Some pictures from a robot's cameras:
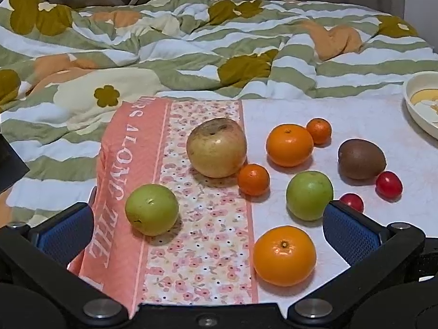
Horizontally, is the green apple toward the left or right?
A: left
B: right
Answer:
A: left
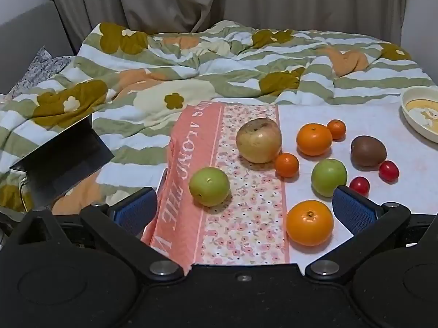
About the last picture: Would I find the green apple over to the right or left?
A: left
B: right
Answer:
B: right
